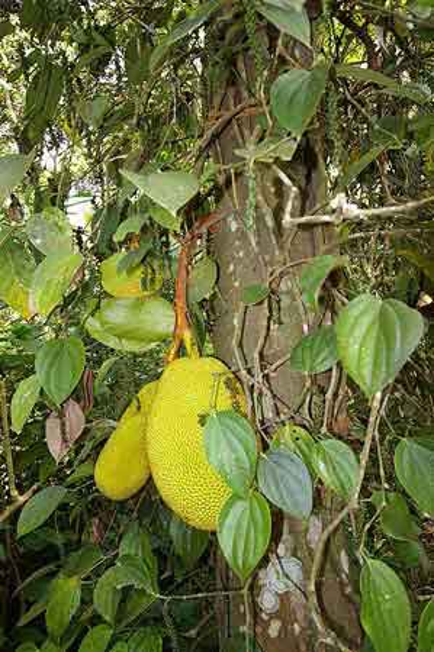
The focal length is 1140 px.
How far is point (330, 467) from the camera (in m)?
2.13
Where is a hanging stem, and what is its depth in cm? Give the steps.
Location: (182, 290)
Endpoints: (172, 361), (201, 219)
Span in pixels = sqrt((201 - 172)^2 + (361 - 219)^2) = 145 px
Actual span ≈ 31.1 cm
Distance = focal length * actual span / span in pixels = 1140 * 31.1 / 145 = 244.5 cm
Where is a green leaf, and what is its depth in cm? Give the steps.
Location: (376, 339)
Endpoints: (362, 389), (389, 299)
Span in pixels = sqrt((389 - 362)^2 + (389 - 299)^2) = 94 px
Actual span ≈ 15.2 cm
Distance = focal length * actual span / span in pixels = 1140 * 15.2 / 94 = 184.3 cm
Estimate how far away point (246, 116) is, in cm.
247.0
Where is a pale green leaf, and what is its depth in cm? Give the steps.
Location: (23, 402)
Endpoints: (13, 429), (34, 374)
Span in pixels = sqrt((34 - 13)^2 + (429 - 374)^2) = 59 px
Actual span ≈ 12.5 cm
Distance = focal length * actual span / span in pixels = 1140 * 12.5 / 59 = 241.5 cm
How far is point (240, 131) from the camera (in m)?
2.48
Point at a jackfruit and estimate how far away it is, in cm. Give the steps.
Location: (187, 438)
Endpoints: (186, 522), (193, 358)
Span in pixels = sqrt((193 - 186)^2 + (522 - 358)^2) = 164 px
Actual span ≈ 32.5 cm
Distance = focal length * actual span / span in pixels = 1140 * 32.5 / 164 = 225.9 cm
